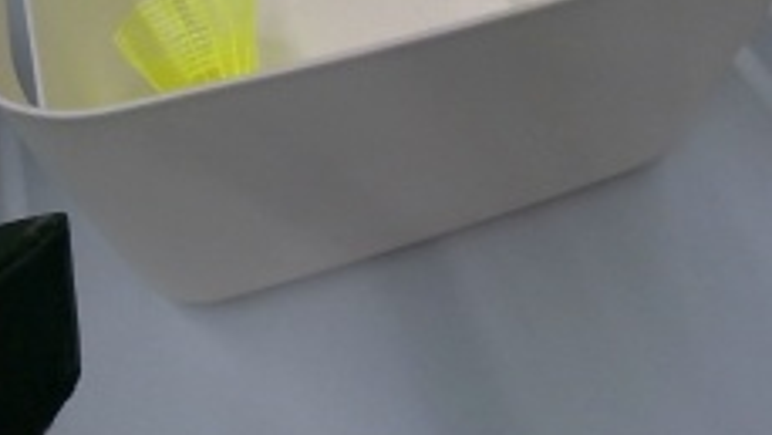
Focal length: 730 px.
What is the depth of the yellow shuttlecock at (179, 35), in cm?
32.2
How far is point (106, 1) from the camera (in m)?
0.334
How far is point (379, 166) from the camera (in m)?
0.230
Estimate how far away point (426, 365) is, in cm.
28.3
